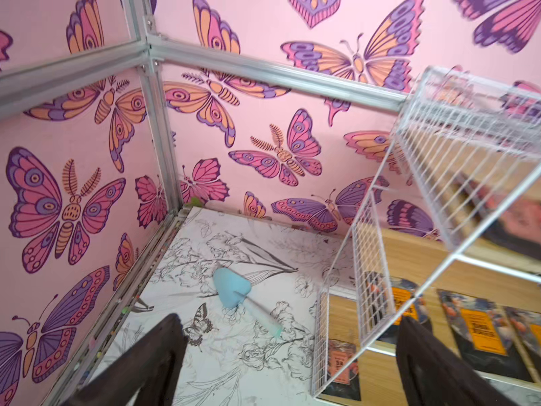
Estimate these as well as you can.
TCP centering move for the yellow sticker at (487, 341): right by 24 centimetres / down by 18 centimetres
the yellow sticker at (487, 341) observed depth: 27 centimetres
